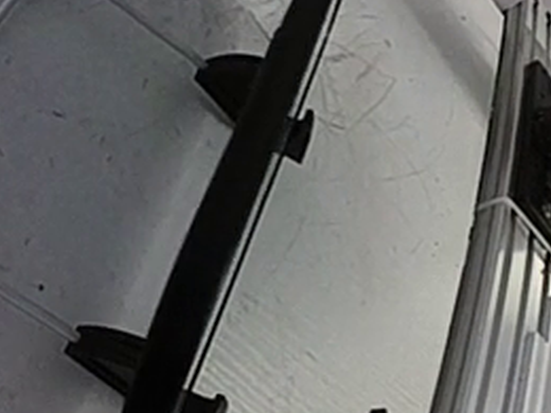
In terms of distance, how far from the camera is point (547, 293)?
1.832 feet

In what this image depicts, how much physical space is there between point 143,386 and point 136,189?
24.8 cm

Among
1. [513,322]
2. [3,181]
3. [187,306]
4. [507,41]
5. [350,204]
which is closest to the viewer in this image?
[187,306]

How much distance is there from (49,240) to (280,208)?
0.454 feet

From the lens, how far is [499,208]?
0.54m

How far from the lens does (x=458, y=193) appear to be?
0.52 m

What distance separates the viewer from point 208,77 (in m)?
0.36

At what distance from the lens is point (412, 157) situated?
0.49 metres

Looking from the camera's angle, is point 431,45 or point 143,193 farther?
point 431,45

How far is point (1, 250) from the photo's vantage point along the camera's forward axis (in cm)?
26.5

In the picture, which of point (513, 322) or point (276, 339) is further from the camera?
point (513, 322)

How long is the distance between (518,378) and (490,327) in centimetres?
4.8

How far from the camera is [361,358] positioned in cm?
39.4

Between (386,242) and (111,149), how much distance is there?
0.634ft

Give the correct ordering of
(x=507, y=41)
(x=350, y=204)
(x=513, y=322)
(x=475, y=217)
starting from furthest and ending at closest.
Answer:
(x=507, y=41), (x=475, y=217), (x=513, y=322), (x=350, y=204)

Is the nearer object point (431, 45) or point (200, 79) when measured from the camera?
point (200, 79)

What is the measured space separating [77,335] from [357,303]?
177mm

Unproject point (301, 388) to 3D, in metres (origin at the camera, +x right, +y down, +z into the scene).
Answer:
(0.014, 0.092, 0.357)

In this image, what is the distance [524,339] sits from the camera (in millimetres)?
507

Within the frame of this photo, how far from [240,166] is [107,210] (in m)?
0.23

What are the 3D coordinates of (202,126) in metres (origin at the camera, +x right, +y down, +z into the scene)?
(-0.037, -0.040, 0.361)

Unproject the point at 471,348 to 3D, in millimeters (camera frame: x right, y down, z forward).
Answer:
(128, 95, 460)

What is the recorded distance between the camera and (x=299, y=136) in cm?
40.7
